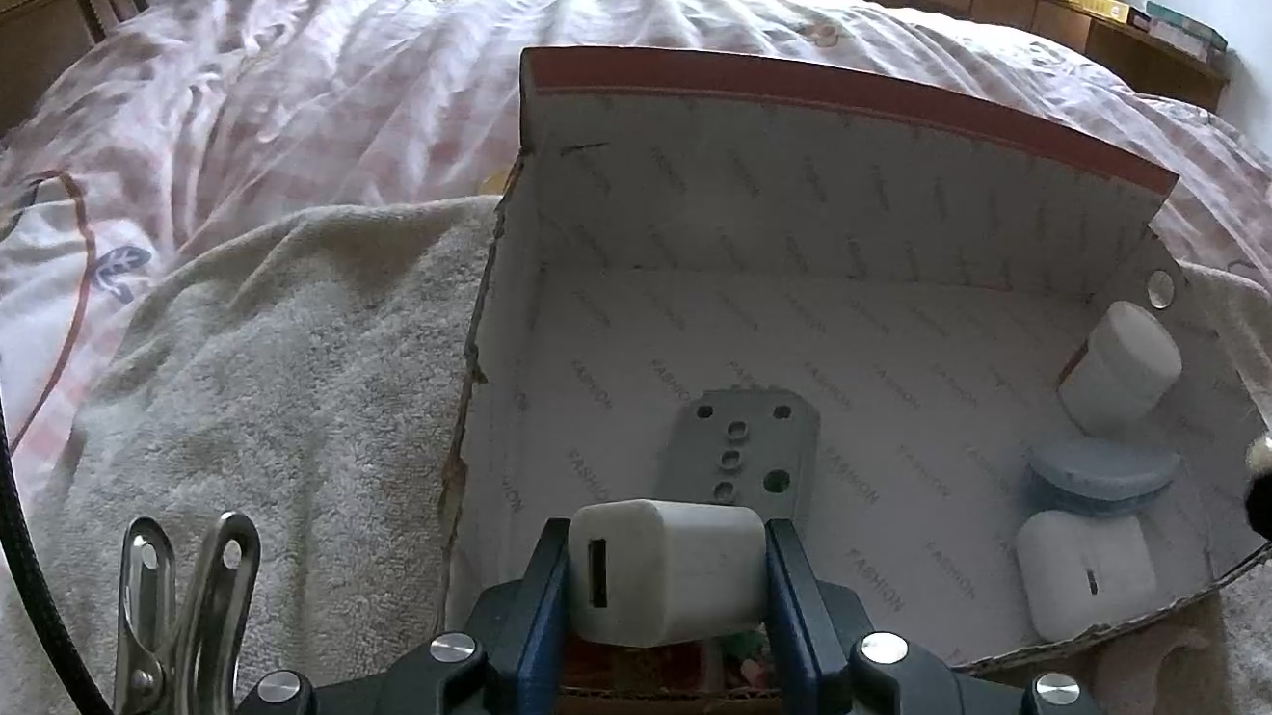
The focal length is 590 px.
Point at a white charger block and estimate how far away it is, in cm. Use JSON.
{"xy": [659, 573], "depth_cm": 9.1}
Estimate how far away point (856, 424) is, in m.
0.19
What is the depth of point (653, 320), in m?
0.21
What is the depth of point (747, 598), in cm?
10.0
